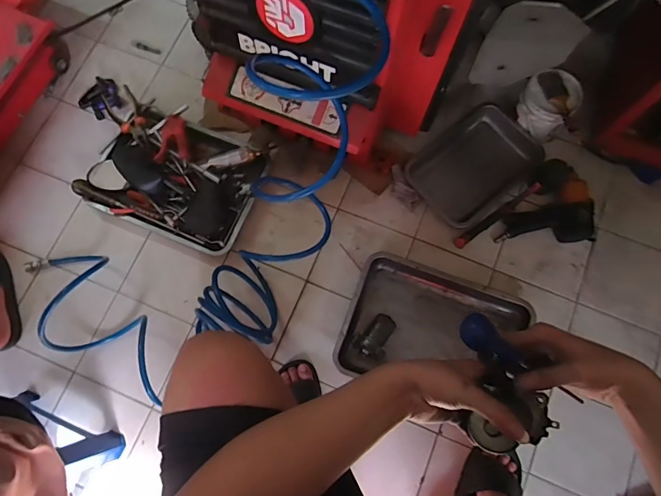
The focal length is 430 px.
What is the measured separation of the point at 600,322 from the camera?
3.379 ft

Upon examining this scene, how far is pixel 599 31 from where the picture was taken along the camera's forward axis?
1.212 m

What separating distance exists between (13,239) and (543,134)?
134.7cm

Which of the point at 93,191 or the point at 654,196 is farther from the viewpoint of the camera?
the point at 654,196

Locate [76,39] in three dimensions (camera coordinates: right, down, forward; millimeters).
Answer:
(-738, -602, 1254)

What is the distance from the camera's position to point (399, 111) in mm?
998

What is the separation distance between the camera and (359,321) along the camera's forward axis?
1021 millimetres

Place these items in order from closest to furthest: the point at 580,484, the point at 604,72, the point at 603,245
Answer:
the point at 580,484 < the point at 603,245 < the point at 604,72

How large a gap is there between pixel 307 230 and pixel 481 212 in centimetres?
43.0

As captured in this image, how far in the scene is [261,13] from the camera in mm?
725

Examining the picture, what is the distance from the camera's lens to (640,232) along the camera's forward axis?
42.65 inches

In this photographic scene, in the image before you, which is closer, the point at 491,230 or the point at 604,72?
the point at 491,230

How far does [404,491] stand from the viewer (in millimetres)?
906

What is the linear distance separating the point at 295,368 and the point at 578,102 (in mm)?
918

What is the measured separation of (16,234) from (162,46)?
0.644 metres

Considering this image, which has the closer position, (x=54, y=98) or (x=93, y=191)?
(x=93, y=191)

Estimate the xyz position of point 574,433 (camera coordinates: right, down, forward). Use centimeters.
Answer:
(52.1, 39.9, 91.8)

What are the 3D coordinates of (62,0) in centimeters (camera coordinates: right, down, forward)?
(-80.5, -73.8, 130.3)

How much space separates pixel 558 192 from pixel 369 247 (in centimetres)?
48.4

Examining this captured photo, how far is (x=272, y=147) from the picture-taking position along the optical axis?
1101 millimetres

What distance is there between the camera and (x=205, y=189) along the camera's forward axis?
1.009 metres

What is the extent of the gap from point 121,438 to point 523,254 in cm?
103.4

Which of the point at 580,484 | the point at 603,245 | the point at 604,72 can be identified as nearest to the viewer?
the point at 580,484
